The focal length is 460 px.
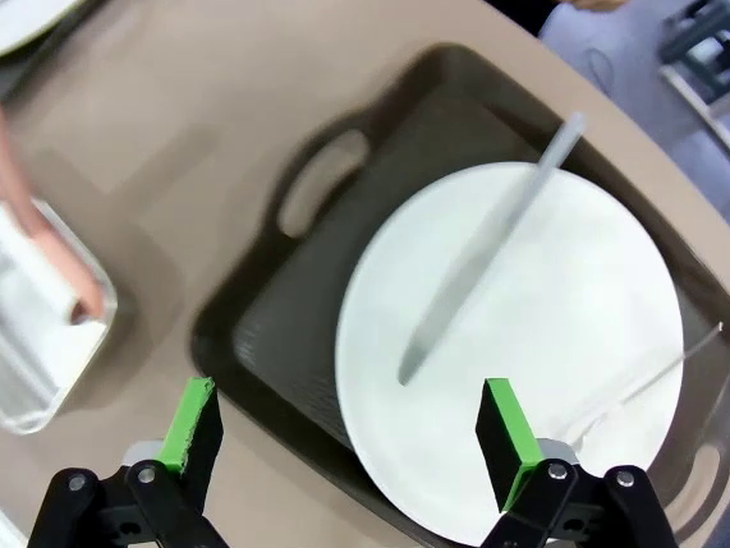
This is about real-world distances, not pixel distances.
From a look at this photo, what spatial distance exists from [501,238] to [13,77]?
43.0cm

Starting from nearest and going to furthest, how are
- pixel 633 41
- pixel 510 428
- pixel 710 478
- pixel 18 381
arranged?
pixel 510 428, pixel 18 381, pixel 710 478, pixel 633 41

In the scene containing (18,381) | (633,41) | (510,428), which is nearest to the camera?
(510,428)

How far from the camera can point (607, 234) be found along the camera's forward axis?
30.5 centimetres

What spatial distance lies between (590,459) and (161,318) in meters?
0.308

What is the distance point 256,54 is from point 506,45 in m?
0.205

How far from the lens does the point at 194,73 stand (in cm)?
31.7

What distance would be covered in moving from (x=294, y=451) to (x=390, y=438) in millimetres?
59

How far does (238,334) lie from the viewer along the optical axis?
0.955ft

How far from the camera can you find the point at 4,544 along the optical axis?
25.2cm

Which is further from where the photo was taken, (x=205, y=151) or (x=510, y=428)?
(x=205, y=151)

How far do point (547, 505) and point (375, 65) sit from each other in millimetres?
324

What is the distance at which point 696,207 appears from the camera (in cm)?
34.4

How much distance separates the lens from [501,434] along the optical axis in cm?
11.3

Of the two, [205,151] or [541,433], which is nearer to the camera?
[541,433]

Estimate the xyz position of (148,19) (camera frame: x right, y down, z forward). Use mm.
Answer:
(-181, -214, 320)

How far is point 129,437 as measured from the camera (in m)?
0.279

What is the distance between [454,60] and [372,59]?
0.065 metres

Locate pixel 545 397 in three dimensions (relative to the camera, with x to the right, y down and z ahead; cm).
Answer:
(12.0, 8.3, 28.7)

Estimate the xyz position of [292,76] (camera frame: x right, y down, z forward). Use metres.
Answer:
(-0.054, -0.148, 0.324)

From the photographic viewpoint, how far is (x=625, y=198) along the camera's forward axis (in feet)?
1.029

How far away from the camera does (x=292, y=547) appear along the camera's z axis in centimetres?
27.9

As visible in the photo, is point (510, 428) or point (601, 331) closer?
point (510, 428)
